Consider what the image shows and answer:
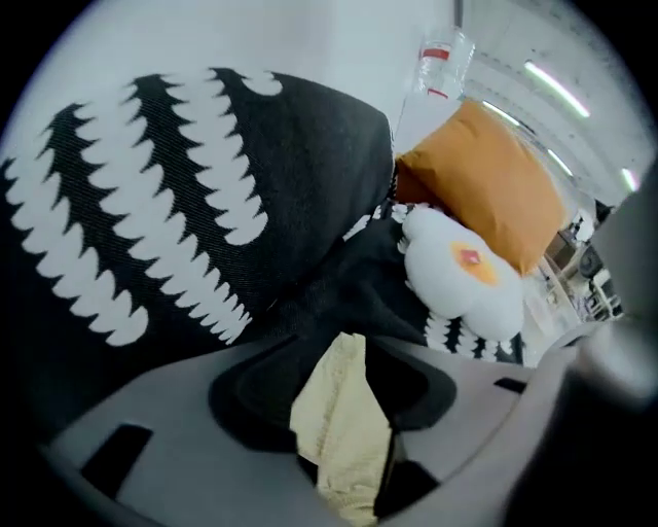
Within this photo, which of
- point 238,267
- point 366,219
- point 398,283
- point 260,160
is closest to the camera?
point 260,160

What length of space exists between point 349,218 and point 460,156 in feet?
1.203

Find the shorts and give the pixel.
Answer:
(329, 442)

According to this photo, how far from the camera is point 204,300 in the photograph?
0.377 feet

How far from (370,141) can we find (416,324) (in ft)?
1.209

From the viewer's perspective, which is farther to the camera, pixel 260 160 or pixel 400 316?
pixel 400 316

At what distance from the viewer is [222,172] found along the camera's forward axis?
0.094 m

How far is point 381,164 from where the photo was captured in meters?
0.359

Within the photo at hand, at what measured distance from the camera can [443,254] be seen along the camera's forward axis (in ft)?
0.861

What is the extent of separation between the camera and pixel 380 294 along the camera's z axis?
0.256 metres

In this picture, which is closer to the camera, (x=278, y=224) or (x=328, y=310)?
(x=278, y=224)

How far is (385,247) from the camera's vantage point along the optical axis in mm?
322

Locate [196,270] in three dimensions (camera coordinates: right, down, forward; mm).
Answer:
(-109, 5, 102)

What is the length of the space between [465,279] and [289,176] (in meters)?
0.321

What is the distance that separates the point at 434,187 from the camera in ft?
1.232

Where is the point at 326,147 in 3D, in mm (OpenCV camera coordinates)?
(-7, -155, 179)

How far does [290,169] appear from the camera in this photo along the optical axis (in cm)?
14.6

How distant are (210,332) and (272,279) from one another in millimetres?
94
